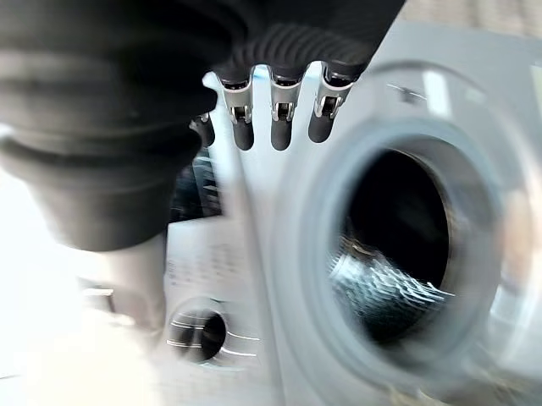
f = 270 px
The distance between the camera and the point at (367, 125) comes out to 12.5 in.
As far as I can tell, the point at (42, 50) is 1.6 in from the camera.
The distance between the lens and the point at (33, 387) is 9.2 in.
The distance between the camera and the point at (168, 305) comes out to 9.5 in.
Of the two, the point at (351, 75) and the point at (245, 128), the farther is the point at (245, 128).
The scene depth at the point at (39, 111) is 2.0 in.
